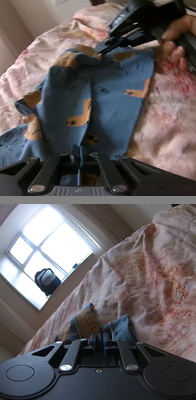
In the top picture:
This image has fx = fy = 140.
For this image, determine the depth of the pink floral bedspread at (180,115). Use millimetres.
168

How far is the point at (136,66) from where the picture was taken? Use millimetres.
245

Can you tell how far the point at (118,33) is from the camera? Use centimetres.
21.0

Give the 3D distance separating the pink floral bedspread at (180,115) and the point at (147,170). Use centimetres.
12.9

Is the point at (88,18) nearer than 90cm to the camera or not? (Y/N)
Y

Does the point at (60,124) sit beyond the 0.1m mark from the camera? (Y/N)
Y

